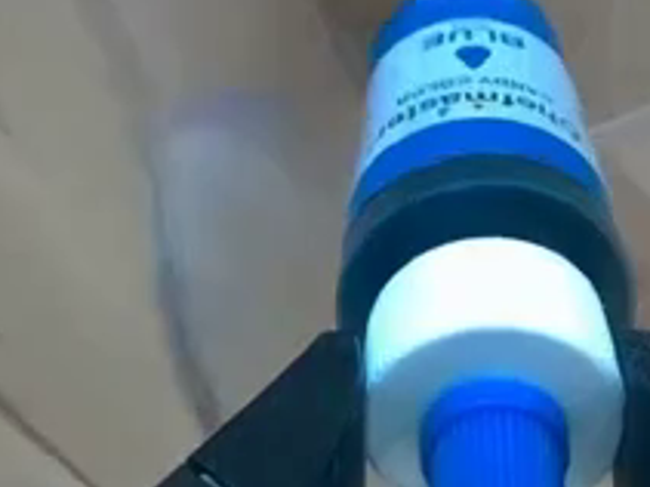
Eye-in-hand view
> From where the camera sits, does point (x=238, y=174) lie nearer than point (x=491, y=161)?
a: No b: Yes
a: No
> Is the blue food coloring bottle located at (x=479, y=254) further back in the scene than point (x=167, y=186)?
a: No b: Yes
a: No
> Quick one: depth of point (x=556, y=134)?
a: 123 mm b: 257 mm
a: 123 mm
> what depth is point (x=645, y=439) at
a: 181 mm b: 87 mm
b: 87 mm
> Tell me the distance from the viewpoint to point (x=303, y=171).
a: 206 mm b: 412 mm
a: 206 mm
